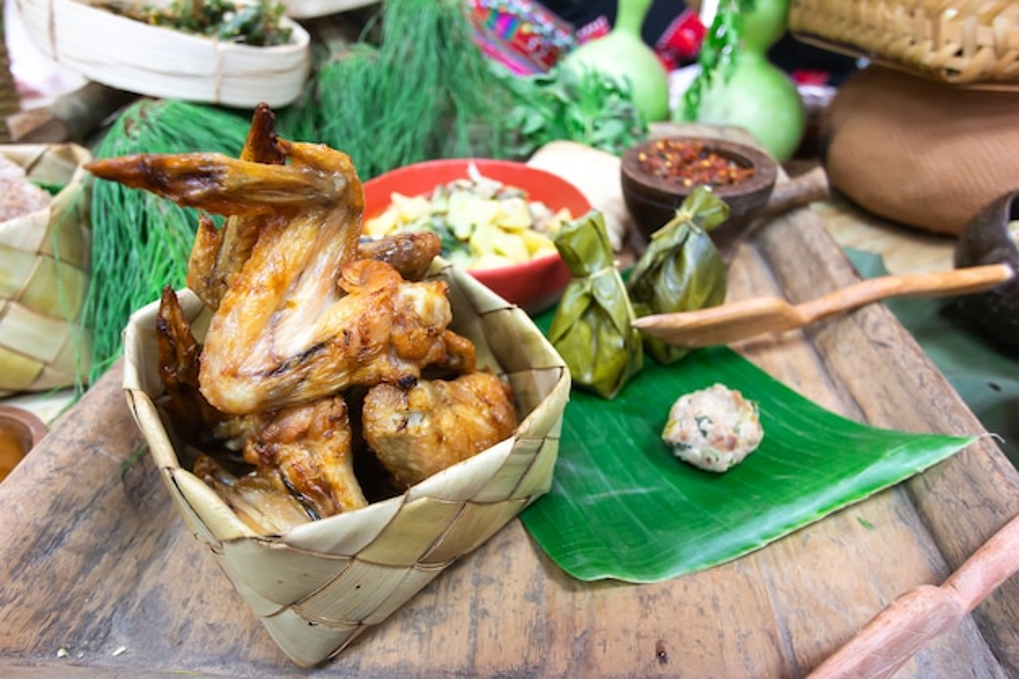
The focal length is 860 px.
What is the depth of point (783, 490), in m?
0.350
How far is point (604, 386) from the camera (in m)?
0.403
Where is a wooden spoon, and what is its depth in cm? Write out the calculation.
Position in the image: (813, 310)
Edge pixels: (634, 326), (1011, 271)
Size in the image = √((1011 - 634)² + (326 - 271)²) = 381 px
True size ≈ 18.5 cm
Depth = focal length · true size / size in the image = 860 · 18.5 / 381 = 41.8 cm
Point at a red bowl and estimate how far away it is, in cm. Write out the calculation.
Position in the image: (537, 186)
Edge pixels: (397, 168), (568, 269)
Size in the image = √((568 - 397)² + (269 - 168)²) = 199 px
True size ≈ 11.2 cm
Depth = focal length · true size / size in the image = 860 · 11.2 / 199 = 48.4 cm
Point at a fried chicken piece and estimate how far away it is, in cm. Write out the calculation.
Position in the image: (297, 280)
Edge pixels: (186, 153), (394, 381)
Size in the image = √((394 - 186)² + (381 - 153)²) = 309 px
True size ≈ 10.4 cm
Depth = focal length · true size / size in the image = 860 · 10.4 / 309 = 28.9 cm
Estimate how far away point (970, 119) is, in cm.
51.9
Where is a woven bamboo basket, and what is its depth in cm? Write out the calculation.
Position in the image: (381, 533)
Edge pixels: (212, 556), (564, 409)
Size in the image = √((564 - 212)² + (556 - 409)²) = 381 px
True size ≈ 12.5 cm
Depth = focal length · true size / size in the image = 860 · 12.5 / 381 = 28.2 cm
